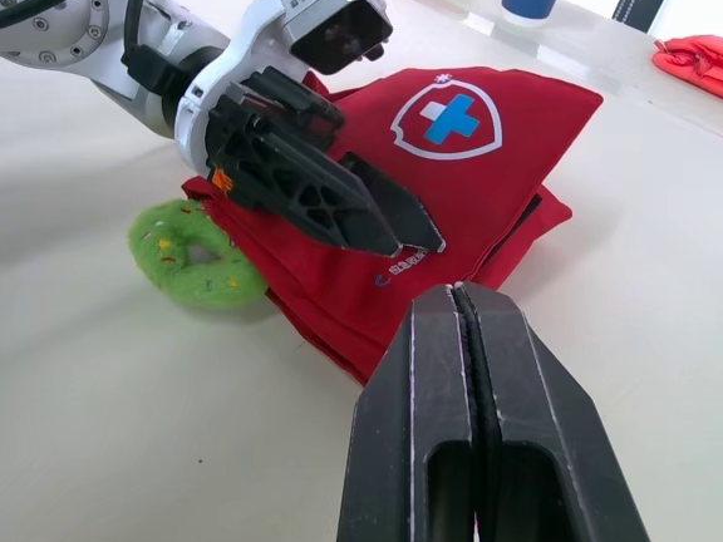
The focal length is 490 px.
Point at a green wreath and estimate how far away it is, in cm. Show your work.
Location: (173, 230)
Endpoints: (162, 290), (226, 233)
Size in the image = sqrt((226 - 162)^2 + (290 - 233)^2) = 86 px
True size: about 4.2 cm
Depth = focal length * true size / size in the image = 490 * 4.2 / 86 = 23.9 cm
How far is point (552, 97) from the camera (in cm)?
27.1
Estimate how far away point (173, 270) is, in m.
0.24
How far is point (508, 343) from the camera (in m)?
0.07
